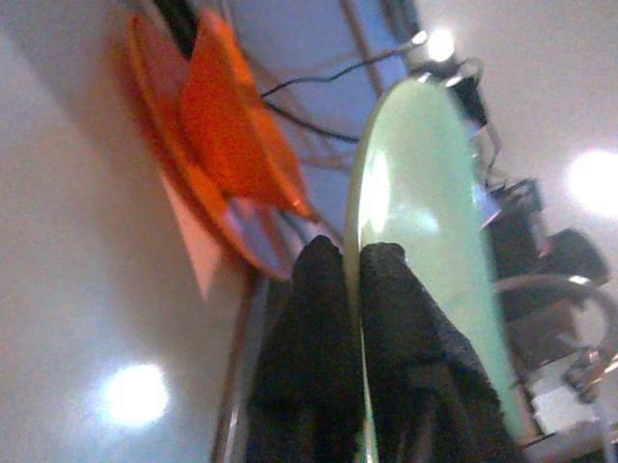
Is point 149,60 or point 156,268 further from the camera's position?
point 149,60

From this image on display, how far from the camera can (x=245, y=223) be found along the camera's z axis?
312mm

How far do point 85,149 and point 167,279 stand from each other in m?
0.066

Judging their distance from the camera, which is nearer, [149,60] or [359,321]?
[359,321]

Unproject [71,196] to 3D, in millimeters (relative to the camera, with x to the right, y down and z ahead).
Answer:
(-86, -15, 139)

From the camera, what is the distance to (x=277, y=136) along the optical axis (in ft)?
1.293

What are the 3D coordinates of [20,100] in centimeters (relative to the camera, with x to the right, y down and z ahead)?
(-10.1, -4.8, 13.5)

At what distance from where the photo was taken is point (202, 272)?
0.215 m

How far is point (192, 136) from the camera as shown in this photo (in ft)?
0.872

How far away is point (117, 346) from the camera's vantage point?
0.131m

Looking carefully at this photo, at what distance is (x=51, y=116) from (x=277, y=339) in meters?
0.139

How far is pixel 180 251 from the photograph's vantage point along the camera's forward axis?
201 millimetres

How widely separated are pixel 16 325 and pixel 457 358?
4.16 inches

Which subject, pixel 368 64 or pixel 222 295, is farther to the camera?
pixel 368 64

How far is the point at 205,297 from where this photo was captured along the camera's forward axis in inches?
8.15

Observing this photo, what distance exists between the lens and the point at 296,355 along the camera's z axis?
0.204 ft

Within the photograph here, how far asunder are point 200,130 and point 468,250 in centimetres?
18.7

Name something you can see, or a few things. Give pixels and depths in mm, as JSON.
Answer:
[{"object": "orange dish", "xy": [208, 164], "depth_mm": 275}]
